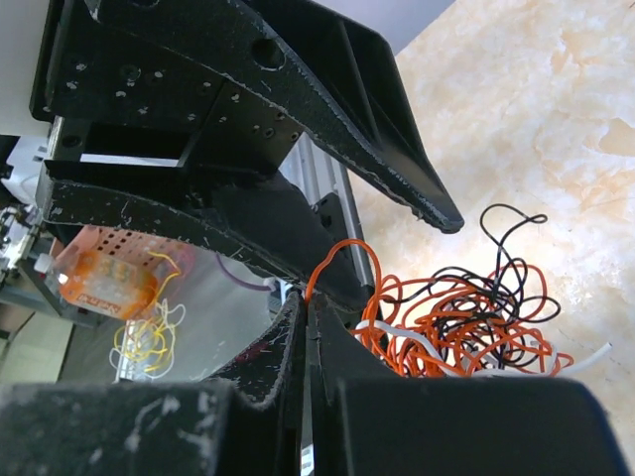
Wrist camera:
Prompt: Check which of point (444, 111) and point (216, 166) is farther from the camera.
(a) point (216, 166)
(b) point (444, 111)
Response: (b) point (444, 111)

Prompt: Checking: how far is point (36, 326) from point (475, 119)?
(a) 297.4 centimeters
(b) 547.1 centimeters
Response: (b) 547.1 centimeters

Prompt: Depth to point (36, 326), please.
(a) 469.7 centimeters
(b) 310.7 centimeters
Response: (a) 469.7 centimeters

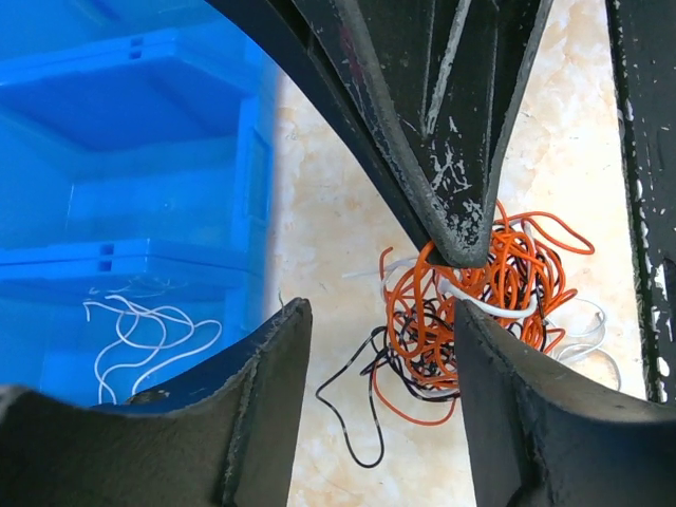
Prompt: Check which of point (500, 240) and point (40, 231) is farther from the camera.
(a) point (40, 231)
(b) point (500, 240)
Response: (a) point (40, 231)

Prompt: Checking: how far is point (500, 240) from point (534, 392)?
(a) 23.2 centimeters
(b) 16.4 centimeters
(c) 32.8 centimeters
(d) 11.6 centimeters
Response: (d) 11.6 centimeters

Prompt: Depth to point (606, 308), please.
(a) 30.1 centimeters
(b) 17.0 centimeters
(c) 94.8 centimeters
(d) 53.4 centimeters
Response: (a) 30.1 centimeters

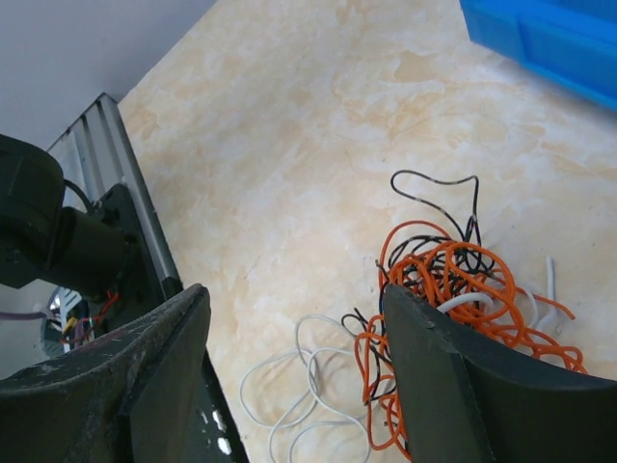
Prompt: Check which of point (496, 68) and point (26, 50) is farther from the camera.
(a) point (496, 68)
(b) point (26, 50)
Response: (b) point (26, 50)

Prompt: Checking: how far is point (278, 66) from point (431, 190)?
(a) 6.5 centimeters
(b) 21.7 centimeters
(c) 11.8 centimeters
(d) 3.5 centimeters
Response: (b) 21.7 centimeters

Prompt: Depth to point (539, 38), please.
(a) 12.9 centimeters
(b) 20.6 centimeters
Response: (b) 20.6 centimeters

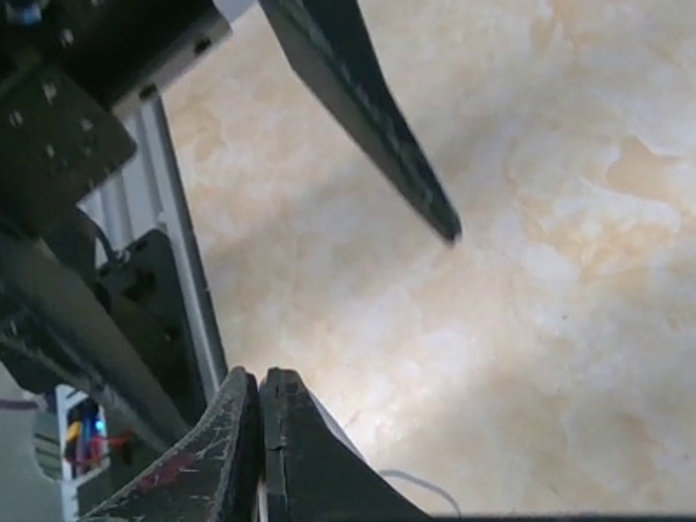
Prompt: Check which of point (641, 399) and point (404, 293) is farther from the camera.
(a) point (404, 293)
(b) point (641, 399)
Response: (a) point (404, 293)

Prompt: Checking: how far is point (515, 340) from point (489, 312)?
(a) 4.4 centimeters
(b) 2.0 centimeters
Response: (b) 2.0 centimeters

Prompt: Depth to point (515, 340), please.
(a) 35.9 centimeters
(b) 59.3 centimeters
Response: (a) 35.9 centimeters

